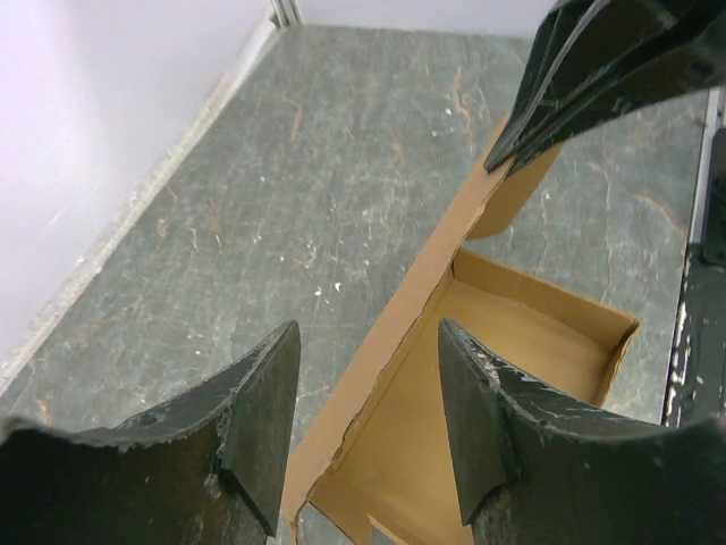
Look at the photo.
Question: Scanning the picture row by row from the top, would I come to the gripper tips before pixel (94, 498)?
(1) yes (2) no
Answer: (1) yes

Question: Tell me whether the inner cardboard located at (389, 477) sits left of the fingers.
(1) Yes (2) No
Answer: (2) No

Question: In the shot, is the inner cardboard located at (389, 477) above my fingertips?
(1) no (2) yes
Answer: (1) no

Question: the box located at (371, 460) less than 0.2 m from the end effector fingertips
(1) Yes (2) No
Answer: (2) No

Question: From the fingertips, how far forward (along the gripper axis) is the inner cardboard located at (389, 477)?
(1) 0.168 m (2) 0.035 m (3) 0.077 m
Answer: (2) 0.035 m

